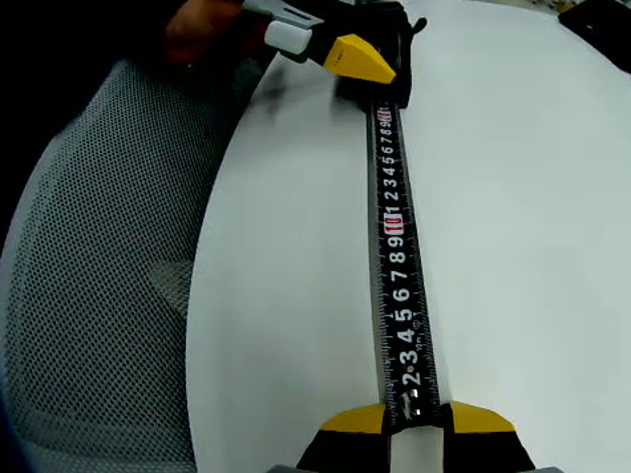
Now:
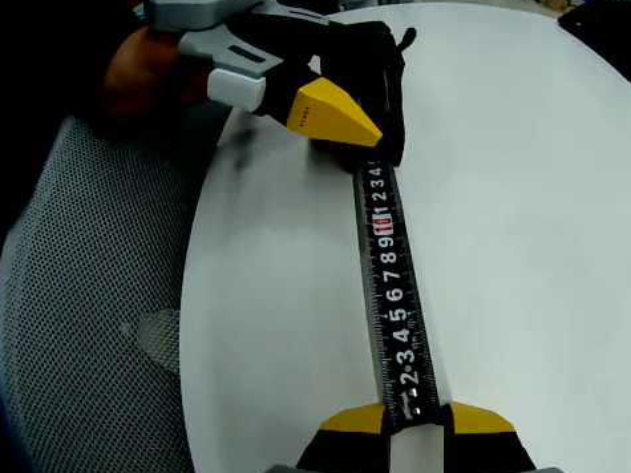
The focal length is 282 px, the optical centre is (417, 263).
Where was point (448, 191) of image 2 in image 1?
[444, 130]
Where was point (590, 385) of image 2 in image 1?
[572, 291]
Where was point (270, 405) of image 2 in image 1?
[271, 286]
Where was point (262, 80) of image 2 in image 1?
[309, 31]
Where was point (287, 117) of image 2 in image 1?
[325, 59]
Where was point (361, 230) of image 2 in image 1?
[372, 147]
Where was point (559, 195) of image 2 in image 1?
[541, 141]
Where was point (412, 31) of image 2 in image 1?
[424, 20]
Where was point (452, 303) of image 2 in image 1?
[443, 204]
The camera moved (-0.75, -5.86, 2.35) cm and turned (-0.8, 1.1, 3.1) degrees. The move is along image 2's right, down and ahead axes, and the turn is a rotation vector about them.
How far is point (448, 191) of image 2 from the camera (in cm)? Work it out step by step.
In image 1: (444, 130)
Lens distortion: too large to triangulate
Depth ≈ 16.8 cm
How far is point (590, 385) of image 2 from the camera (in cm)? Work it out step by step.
In image 1: (572, 291)
Lens distortion: too large to triangulate
Depth ≈ 12.4 cm
